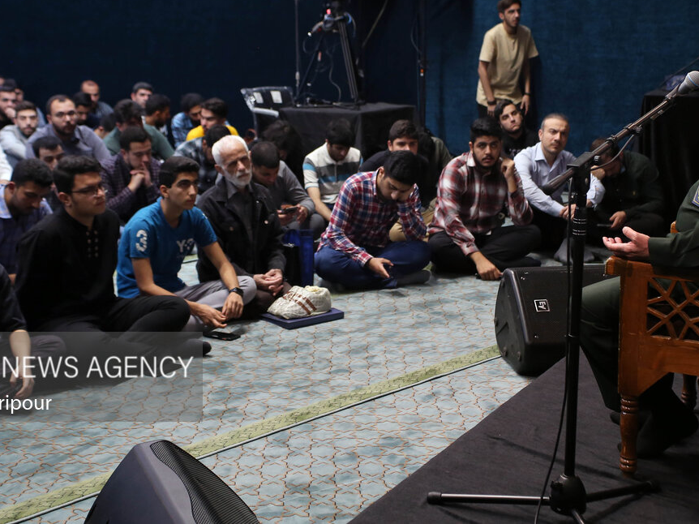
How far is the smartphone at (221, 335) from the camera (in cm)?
400.8
